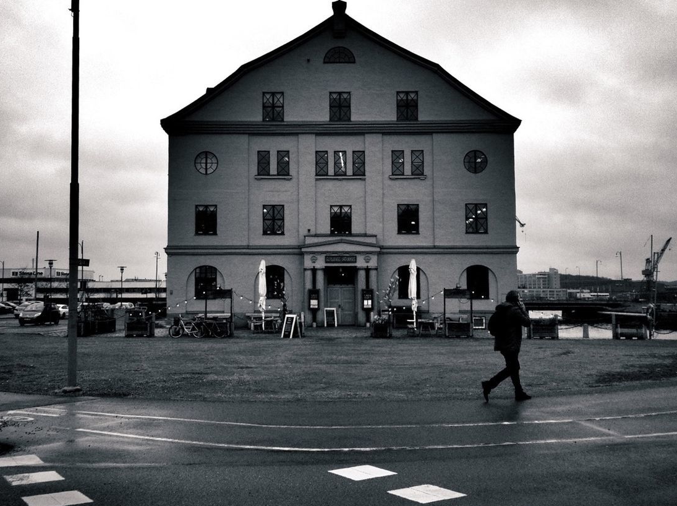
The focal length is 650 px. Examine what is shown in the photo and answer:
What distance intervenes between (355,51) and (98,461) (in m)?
34.4

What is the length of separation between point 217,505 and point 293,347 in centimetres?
1820

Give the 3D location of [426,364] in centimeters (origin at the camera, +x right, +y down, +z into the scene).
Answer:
(247, 310, 1836)

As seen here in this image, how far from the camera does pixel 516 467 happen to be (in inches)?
280

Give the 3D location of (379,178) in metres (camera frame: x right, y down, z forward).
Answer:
(2.37, -4.34, 37.89)

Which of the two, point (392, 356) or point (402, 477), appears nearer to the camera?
point (402, 477)

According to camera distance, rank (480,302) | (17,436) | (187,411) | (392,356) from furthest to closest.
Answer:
(480,302) > (392,356) > (187,411) > (17,436)

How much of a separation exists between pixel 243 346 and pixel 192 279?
1376 cm

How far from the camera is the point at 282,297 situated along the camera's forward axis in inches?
1312

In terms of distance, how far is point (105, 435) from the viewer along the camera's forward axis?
8977 mm

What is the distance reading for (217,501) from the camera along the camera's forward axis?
5.92 meters

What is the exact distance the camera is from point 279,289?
37475 mm

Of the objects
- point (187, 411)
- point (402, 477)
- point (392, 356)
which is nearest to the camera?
point (402, 477)

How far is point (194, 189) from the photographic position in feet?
124

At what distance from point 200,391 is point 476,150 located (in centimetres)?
2843

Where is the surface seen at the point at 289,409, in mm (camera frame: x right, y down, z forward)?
(-837, 2636, 11096)

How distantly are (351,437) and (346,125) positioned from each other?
3072cm

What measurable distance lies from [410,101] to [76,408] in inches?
1209

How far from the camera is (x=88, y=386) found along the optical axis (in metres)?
14.0

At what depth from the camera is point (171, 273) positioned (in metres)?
37.0

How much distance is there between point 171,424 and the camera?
9.76 metres

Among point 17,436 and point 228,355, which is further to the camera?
point 228,355

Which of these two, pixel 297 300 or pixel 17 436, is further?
pixel 297 300
